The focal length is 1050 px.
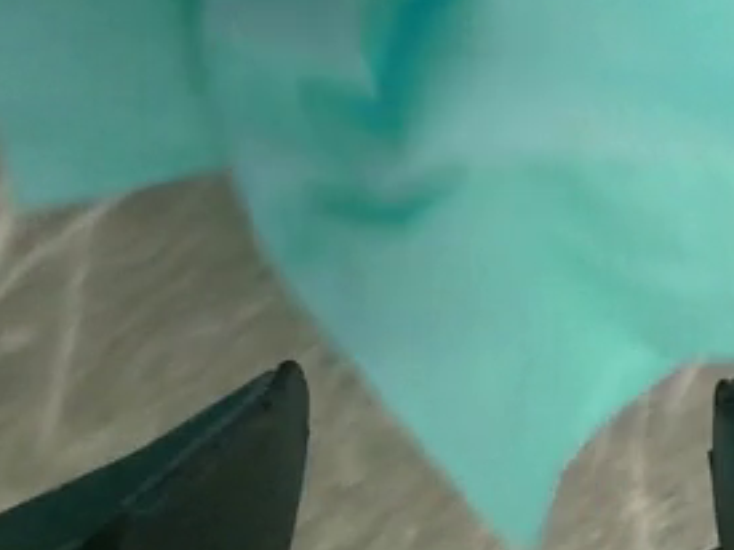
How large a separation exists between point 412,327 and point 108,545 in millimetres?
202

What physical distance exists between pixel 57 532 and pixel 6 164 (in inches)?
6.68

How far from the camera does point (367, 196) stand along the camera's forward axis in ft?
0.88

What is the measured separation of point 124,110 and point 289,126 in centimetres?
3.8

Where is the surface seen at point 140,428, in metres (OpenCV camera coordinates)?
(-0.060, 0.042, 0.297)

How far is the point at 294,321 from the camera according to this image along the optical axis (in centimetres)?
30.8

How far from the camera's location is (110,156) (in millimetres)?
259

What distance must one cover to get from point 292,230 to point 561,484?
187mm

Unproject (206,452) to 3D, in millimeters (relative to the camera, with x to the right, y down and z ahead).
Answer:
(-17, 19, 115)

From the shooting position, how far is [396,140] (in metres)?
0.26

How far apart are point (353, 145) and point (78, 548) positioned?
0.588 feet

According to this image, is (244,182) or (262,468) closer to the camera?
(262,468)

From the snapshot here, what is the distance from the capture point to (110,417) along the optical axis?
0.952ft

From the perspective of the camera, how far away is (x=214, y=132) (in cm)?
26.7

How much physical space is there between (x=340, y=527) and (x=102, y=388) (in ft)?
0.34

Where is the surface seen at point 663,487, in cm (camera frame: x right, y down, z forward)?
(13.0, 9.4, 44.8)

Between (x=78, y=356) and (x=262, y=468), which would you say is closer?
(x=262, y=468)

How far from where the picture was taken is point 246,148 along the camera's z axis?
0.26 metres

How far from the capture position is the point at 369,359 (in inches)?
11.59

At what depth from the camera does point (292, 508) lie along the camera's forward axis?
0.14m
